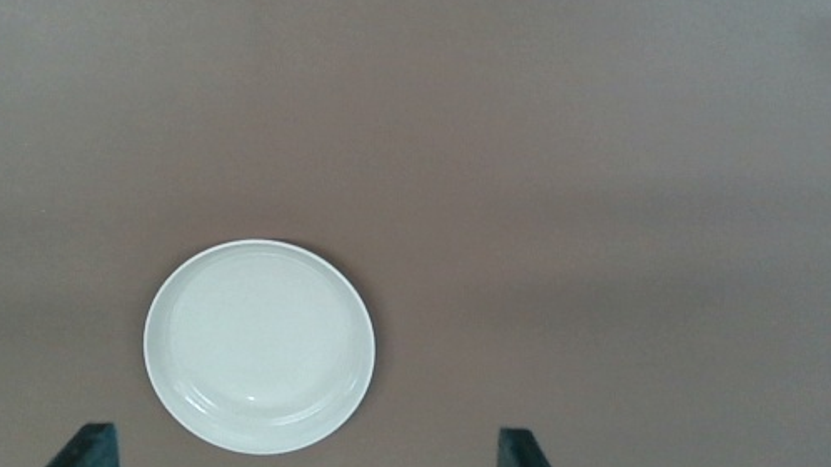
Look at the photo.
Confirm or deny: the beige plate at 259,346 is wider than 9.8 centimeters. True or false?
true

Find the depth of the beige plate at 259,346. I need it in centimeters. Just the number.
57.5

